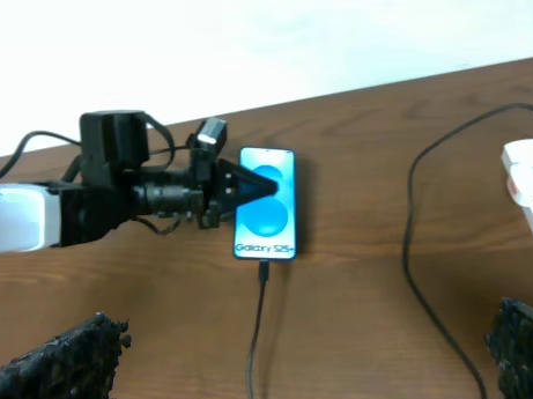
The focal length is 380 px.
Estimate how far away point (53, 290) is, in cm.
59.0
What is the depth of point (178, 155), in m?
0.663
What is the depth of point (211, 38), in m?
0.620
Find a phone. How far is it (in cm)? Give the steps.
Position in the image: (266, 215)
Endpoints: (246, 203), (295, 203)
Apparent size = 295 - 246 = 49 px
Real size ≈ 6.2 cm
Distance = focal length · real size / apparent size = 380 · 6.2 / 49 = 48.1 cm
